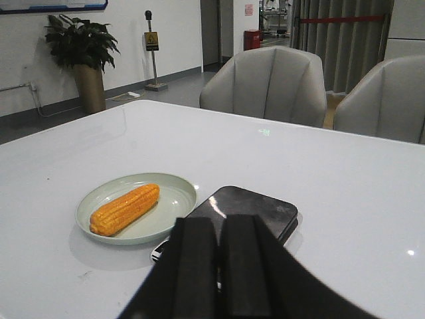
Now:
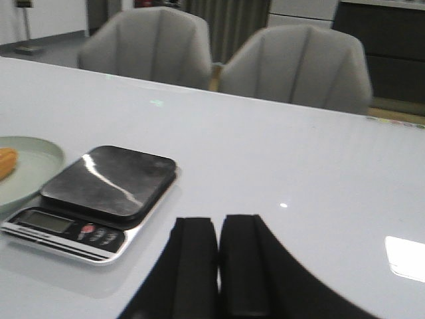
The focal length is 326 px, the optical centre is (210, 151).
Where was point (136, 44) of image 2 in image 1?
[251, 83]
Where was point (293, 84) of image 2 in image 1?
[421, 119]
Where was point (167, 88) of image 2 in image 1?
[281, 127]
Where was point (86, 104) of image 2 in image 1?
[209, 143]
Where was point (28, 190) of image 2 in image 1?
[168, 223]
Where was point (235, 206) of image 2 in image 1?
[360, 258]
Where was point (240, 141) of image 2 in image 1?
[362, 186]
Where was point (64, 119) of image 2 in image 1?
[192, 158]
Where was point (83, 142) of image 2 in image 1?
[207, 178]
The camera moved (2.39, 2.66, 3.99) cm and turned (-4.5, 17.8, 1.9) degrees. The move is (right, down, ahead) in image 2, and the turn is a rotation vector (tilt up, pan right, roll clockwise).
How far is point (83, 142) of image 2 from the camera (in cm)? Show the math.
In image 1: (207, 178)
Lens distortion: small
Corrected for the turn = (207, 178) rotated by (4.5, -17.8, -1.9) degrees = (103, 155)
Disparity in x = 103 - 83 = 20 px
Pixels from centre = 103 - 210 = -107 px
Depth = (focal length * move right - pixels from centre * move ahead) / disparity = (326 * 2.39 - (-107) * 3.99) / 20 = (779.14 - (-426.93)) / 20 = 1206.07 / 20 = 60.3 cm
